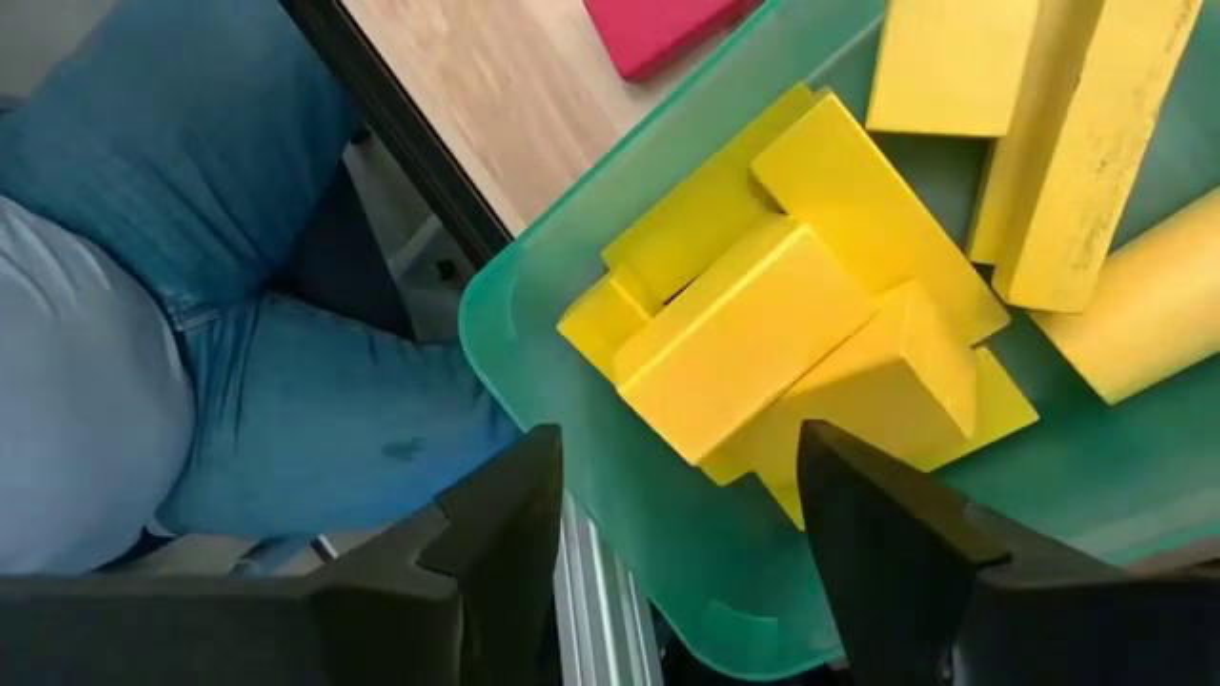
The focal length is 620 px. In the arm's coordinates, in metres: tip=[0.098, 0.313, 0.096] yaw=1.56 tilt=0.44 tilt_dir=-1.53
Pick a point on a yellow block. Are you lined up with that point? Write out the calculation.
Yellow block: pixel (776, 303)
Where the gripper would land: (756, 350)
Error right in the image ≈ 0.004 m
Error up in the image ≈ 0.011 m
Image right, in the arm's axes = (cos(yaw), sin(yaw)) = (cos(1.56), sin(1.56)) = (0.011, 1.000)
Image up, in the arm's axes = (-sin(yaw), cos(yaw)) = (-1.000, 0.011)
Move = error right · image right + error up · image up = 0.004 · (0.011, 1.000) + 0.011 · (-1.000, 0.011) = (-0.011, 0.004) m
Goal = tip + move = (0.098, 0.313) + (-0.011, 0.004) = (0.087, 0.317) m
Length of the move = √((-0.011)² + 0.004²) = 0.012 m
Lined up (within 0.02 m)? 0.012 < 0.02, so yes
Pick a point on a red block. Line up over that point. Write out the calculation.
Red block: pixel (650, 29)
Where the gripper would land: (756, 350)
Error right in the image ≈ -0.047 m
Error up in the image ≈ 0.076 m
Image right, in the arm's axes = (cos(yaw), sin(yaw)) = (cos(1.56), sin(1.56)) = (0.011, 1.000)
Image up, in the arm's axes = (-sin(yaw), cos(yaw)) = (-1.000, 0.011)
Move = error right · image right + error up · image up = -0.047 · (0.011, 1.000) + 0.076 · (-1.000, 0.011) = (-0.077, -0.046) m
Goal = tip + move = (0.098, 0.313) + (-0.077, -0.046) = (0.021, 0.267) m
Length of the move = √((-0.077)² + (-0.046)²) = 0.090 m
Lined up before moving (within 0.02 m)? 0.090 ≥ 0.02, so no
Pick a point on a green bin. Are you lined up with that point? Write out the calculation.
Green bin: pixel (1077, 473)
Where the gripper would land: (756, 350)
Error right in the image ≈ 0.081 m
Error up in the image ≈ -0.032 m
Image right, in the arm's axes = (cos(yaw), sin(yaw)) = (cos(1.56), sin(1.56)) = (0.011, 1.000)
Image up, in the arm's axes = (-sin(yaw), cos(yaw)) = (-1.000, 0.011)
Move = error right · image right + error up · image up = 0.081 · (0.011, 1.000) + (-0.032) · (-1.000, 0.011) = (0.033, 0.081) m
Goal = tip + move = (0.098, 0.313) + (0.033, 0.081) = (0.131, 0.394) m
Length of the move = √(0.033² + 0.081²) = 0.087 m
Lined up (within 0.02 m)? 0.087 ≥ 0.02, so no
